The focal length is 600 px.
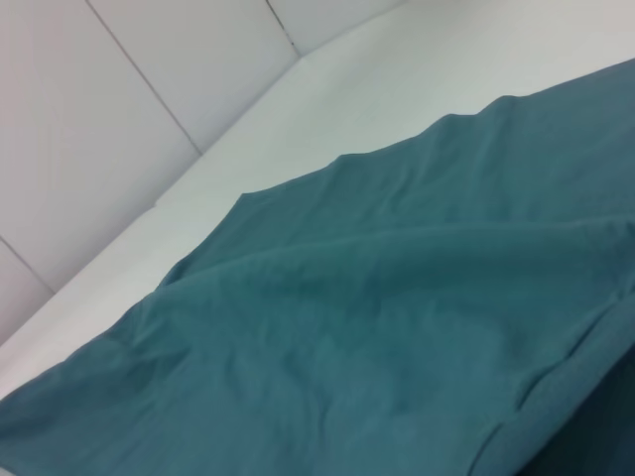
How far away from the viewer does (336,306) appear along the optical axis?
0.403 meters

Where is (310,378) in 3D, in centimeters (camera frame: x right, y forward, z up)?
(-0.8, 35.6, -8.1)

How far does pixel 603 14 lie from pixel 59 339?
2.435 ft

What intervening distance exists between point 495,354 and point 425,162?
271mm

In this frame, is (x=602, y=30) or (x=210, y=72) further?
(x=210, y=72)

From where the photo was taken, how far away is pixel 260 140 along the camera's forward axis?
1028mm

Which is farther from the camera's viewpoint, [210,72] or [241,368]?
[210,72]

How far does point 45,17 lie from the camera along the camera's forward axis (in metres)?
1.047

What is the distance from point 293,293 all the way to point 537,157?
0.203 m

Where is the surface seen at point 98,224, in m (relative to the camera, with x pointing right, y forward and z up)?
(-0.404, 1.091, 0.030)

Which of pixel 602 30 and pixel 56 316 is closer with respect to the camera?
pixel 602 30

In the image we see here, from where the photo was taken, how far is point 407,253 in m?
0.392

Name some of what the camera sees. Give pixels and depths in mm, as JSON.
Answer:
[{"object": "shirt", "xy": [397, 327], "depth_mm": 350}, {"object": "tiled grey floor", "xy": [120, 130], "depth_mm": 1130}]

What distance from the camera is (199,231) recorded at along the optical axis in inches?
31.61

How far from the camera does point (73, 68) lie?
1076mm

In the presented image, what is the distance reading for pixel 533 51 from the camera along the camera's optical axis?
63.3 cm

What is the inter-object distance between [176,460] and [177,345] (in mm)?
133

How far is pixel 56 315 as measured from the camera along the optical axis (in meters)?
0.899
